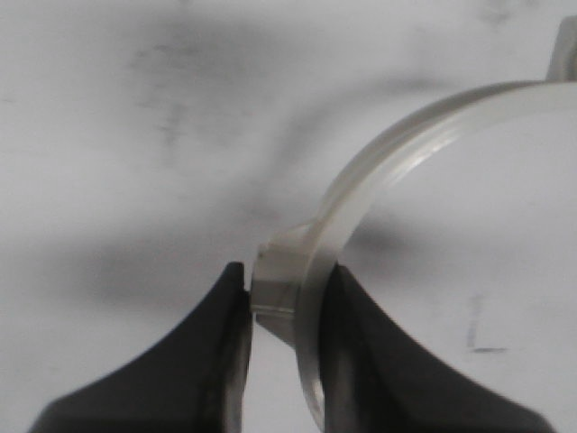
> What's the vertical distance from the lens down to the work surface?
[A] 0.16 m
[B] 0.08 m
A
